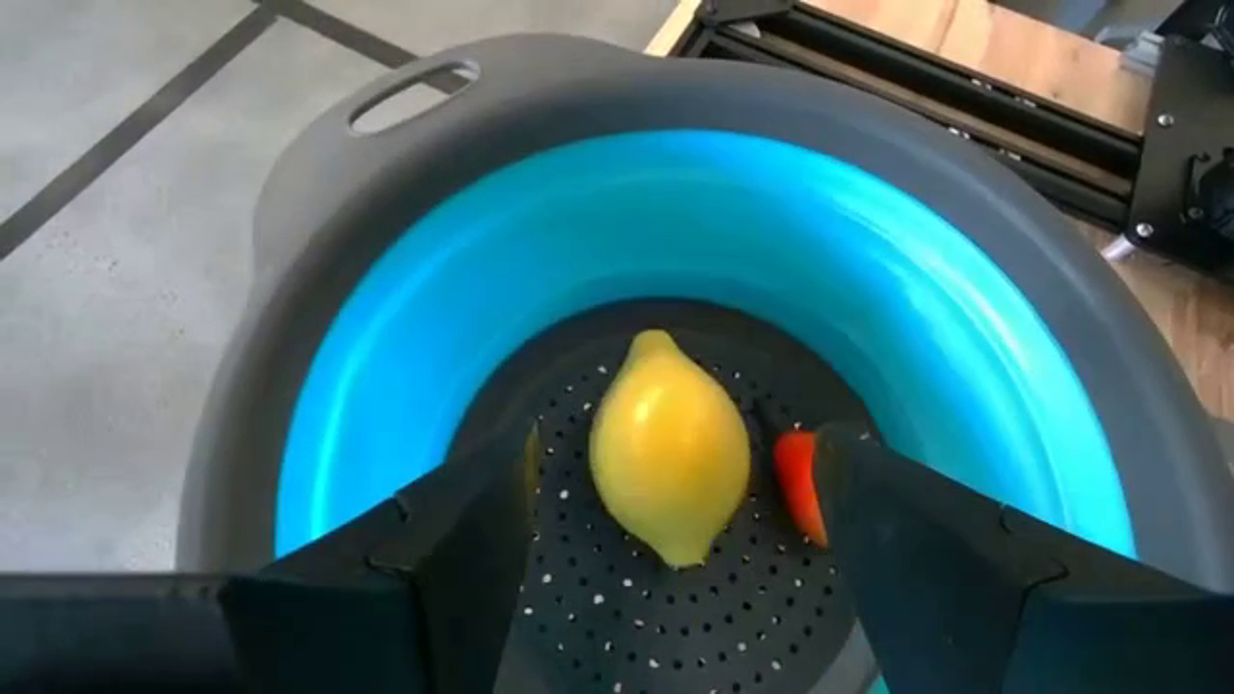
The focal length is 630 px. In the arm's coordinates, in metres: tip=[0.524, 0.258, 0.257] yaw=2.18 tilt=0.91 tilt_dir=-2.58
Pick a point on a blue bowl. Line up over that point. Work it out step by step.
Blue bowl: at (388, 367)
Spot straight below the gripper: (646, 552)
Offset right in the picture ≈ -0.066 m
Offset up in the picture ≈ 0.037 m
Picture right, in the arm's axes = (cos(yaw), sin(yaw)) = (cos(2.18), sin(2.18)) = (-0.572, 0.820)
Picture up, in the arm's axes = (-sin(yaw), cos(yaw)) = (-0.820, -0.572)
Move = offset right · picture right + offset up · picture up = -0.066 · (-0.572, 0.820) + 0.037 · (-0.820, -0.572) = (0.007, -0.075) m
Goal = tip + move = (0.524, 0.258) + (0.007, -0.075) = (0.531, 0.183) m
Length of the move = √(0.007² + (-0.075)²) = 0.075 m
Lined up before moving (within 0.02 m)? 0.075 ≥ 0.02, so no
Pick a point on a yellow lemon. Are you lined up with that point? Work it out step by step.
Yellow lemon: at (668, 450)
Spot straight below the gripper: (646, 552)
Offset right in the picture ≈ 0.004 m
Offset up in the picture ≈ 0.019 m
Picture right, in the arm's axes = (cos(yaw), sin(yaw)) = (cos(2.18), sin(2.18)) = (-0.572, 0.820)
Picture up, in the arm's axes = (-sin(yaw), cos(yaw)) = (-0.820, -0.572)
Move = offset right · picture right + offset up · picture up = 0.004 · (-0.572, 0.820) + 0.019 · (-0.820, -0.572) = (-0.018, -0.008) m
Goal = tip + move = (0.524, 0.258) + (-0.018, -0.008) = (0.506, 0.250) m
Length of the move = √((-0.018)² + (-0.008)²) = 0.01970 m
Lined up (within 0.02 m)? 0.01970 < 0.02, so yes
